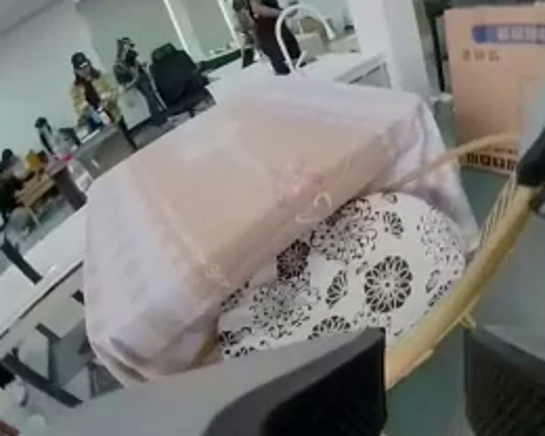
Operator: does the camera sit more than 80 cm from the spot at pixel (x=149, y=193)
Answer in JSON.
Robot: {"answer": false}
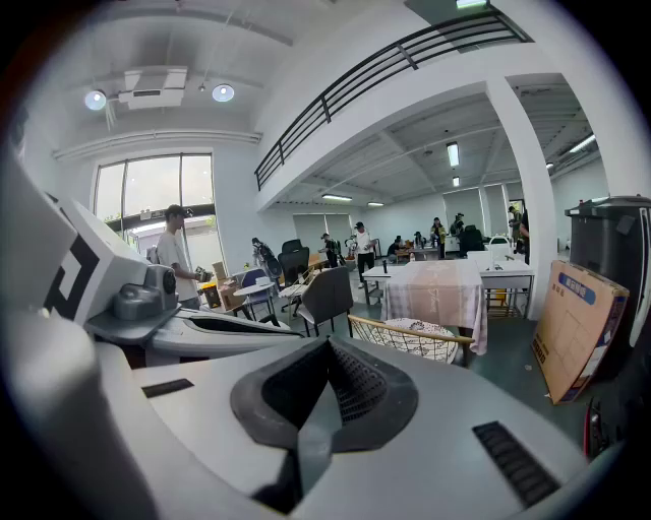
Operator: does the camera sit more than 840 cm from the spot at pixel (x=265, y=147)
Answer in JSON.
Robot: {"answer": false}
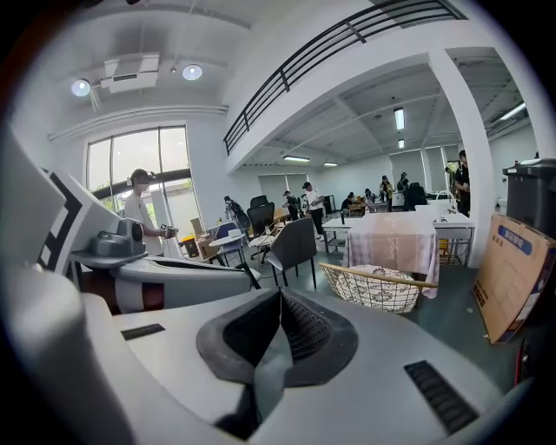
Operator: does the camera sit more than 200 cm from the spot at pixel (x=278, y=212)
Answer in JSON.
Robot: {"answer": true}
